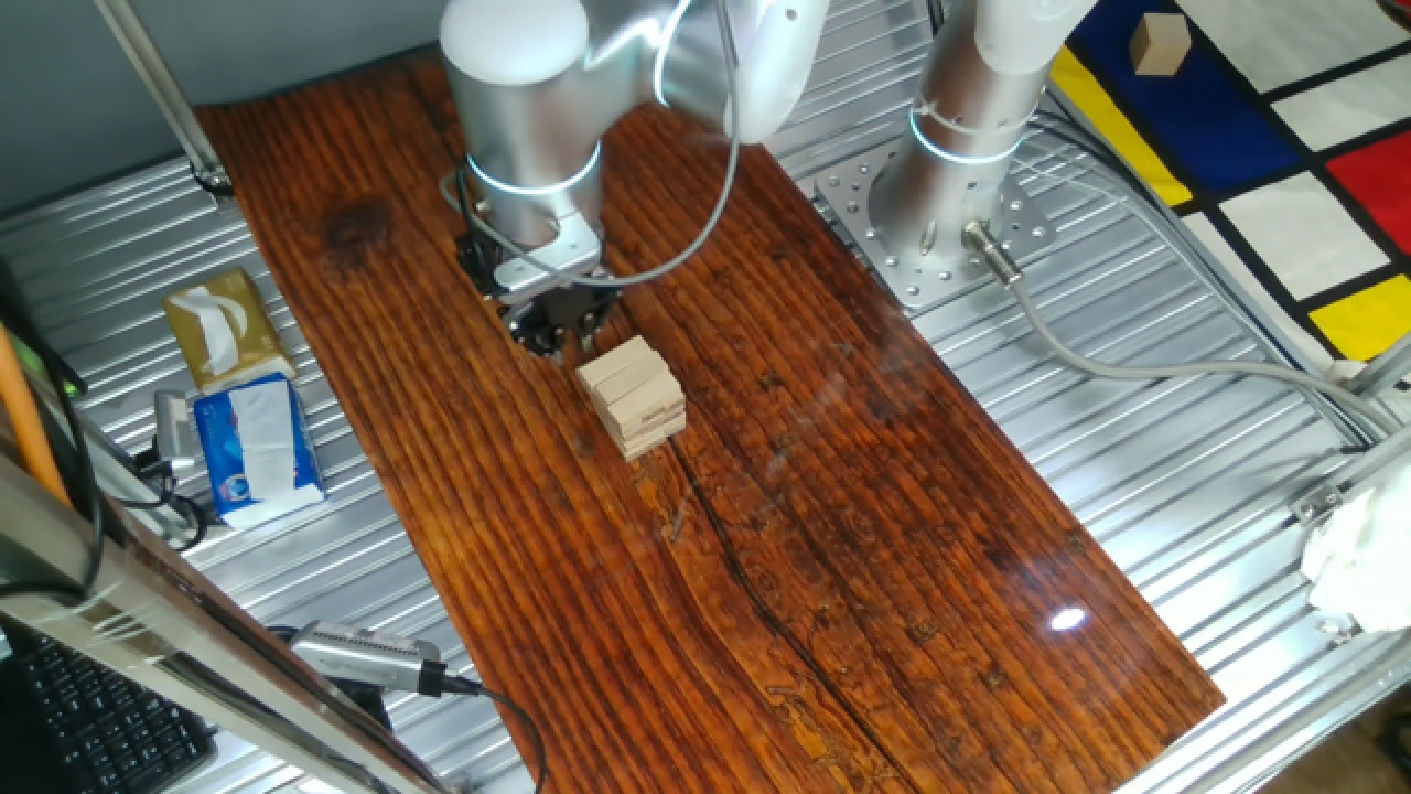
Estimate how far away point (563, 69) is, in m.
0.66
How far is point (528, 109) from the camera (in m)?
0.67
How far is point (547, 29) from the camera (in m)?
0.62
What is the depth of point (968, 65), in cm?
97.6
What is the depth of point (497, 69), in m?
0.64
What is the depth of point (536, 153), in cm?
71.0
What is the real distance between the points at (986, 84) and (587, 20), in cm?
48.3
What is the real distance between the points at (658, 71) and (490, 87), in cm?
12.8
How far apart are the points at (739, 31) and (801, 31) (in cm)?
4.3
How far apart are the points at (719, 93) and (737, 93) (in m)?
0.01
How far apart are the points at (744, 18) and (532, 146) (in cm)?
16.8
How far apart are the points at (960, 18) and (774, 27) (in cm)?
35.5
